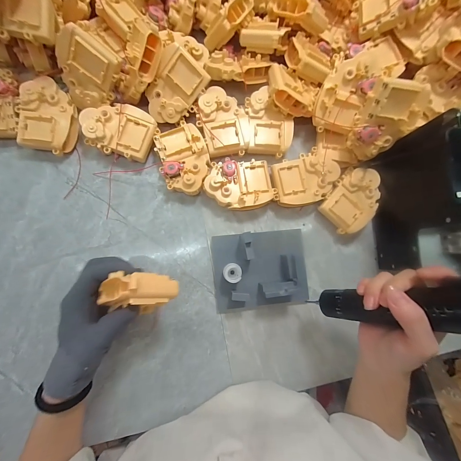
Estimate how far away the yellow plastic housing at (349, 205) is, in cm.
36.0
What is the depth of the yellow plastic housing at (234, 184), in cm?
34.6
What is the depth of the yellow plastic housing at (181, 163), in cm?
34.4
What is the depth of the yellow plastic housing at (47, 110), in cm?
33.2
